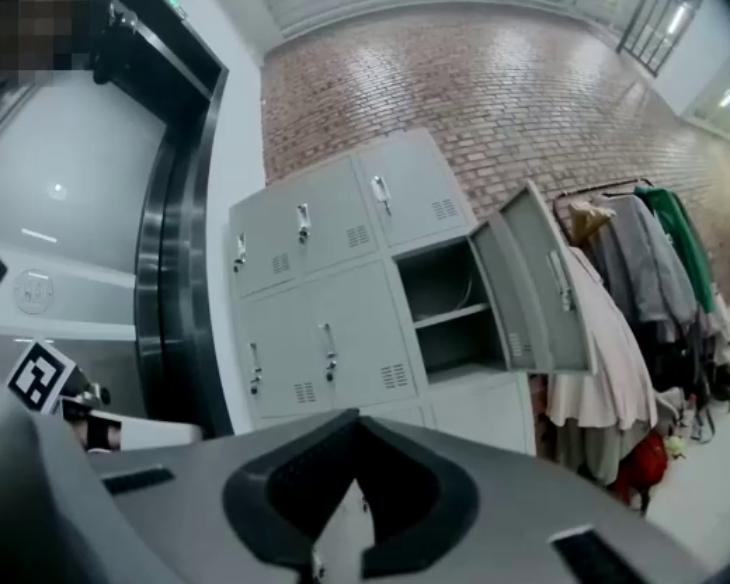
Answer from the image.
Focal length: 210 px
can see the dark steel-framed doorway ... yes
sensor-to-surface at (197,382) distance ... 0.505 m
